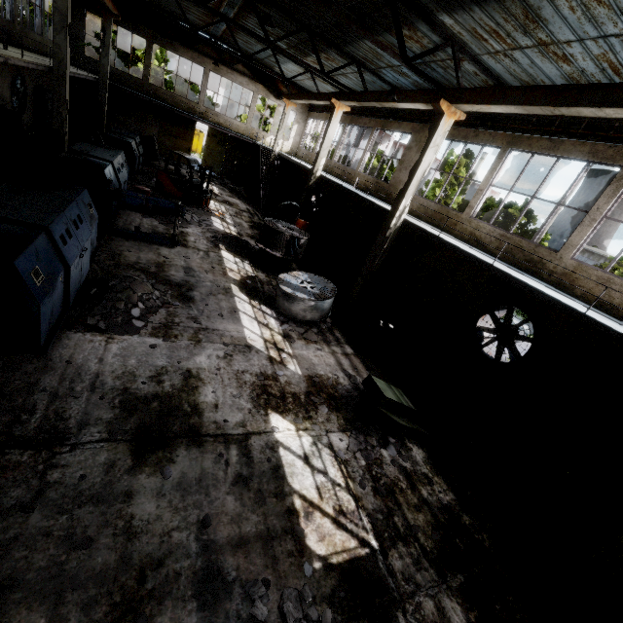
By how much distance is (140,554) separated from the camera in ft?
12.5

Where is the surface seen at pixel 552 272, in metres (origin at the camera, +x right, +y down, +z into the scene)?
(7.44, -1.22, 9.62)

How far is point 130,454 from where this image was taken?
478 centimetres

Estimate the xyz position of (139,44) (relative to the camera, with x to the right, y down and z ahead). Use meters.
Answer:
(-15.47, -24.06, 28.05)

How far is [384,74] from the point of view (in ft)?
52.0

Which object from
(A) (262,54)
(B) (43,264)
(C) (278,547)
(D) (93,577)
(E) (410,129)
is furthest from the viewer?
(A) (262,54)

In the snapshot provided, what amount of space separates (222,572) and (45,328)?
5218 mm

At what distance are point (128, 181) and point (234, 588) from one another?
19.4 meters

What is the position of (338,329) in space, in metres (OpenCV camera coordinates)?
(0.95, 0.64, 11.02)

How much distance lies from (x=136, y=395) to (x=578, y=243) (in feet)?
39.6

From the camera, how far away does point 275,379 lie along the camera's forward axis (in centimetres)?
751

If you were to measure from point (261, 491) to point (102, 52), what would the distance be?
27.7 meters

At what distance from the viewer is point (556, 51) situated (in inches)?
334

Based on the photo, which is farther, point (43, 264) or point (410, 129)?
point (410, 129)

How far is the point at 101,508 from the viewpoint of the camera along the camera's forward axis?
4059 millimetres

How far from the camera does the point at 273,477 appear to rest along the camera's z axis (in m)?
5.30

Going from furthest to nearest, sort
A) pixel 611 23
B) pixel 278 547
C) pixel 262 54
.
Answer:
pixel 262 54 > pixel 611 23 > pixel 278 547

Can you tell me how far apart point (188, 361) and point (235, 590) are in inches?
168

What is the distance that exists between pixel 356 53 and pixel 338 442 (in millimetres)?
17098

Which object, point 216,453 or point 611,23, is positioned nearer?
point 216,453

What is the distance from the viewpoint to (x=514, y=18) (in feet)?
26.2

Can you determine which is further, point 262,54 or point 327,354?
point 262,54

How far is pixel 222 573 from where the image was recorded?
3.94 m
